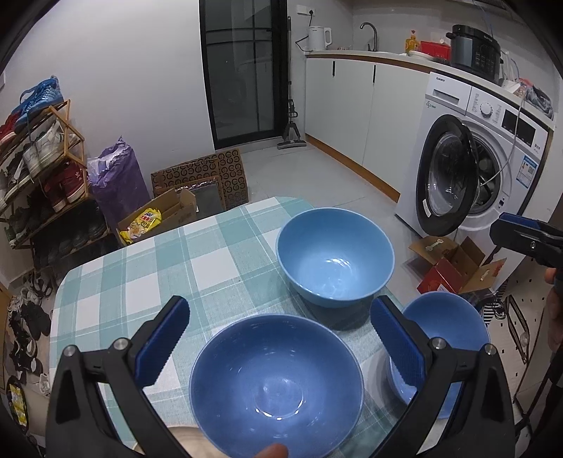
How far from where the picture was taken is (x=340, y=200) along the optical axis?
1.260m

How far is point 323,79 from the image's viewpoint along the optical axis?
1.339 m

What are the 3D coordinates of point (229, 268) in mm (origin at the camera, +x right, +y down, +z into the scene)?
(-90, 61, 372)

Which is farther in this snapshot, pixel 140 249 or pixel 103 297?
pixel 140 249

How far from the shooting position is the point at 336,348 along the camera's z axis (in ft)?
0.643

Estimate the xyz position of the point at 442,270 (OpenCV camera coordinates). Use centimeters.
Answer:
(61.5, 13.9, 63.9)

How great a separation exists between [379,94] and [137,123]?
1.311 metres

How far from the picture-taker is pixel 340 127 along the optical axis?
1.437 meters

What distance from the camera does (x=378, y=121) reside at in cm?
109.1

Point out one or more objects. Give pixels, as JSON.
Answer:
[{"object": "washing machine", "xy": [486, 155]}]

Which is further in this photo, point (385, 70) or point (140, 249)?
point (385, 70)

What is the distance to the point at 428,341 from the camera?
0.063 meters

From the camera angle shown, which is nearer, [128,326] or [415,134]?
[128,326]

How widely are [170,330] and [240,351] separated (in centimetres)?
16.5

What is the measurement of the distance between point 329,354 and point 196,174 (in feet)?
3.403

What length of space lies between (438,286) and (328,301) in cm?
72.9

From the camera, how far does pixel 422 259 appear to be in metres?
0.911

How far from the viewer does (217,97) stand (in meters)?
1.389
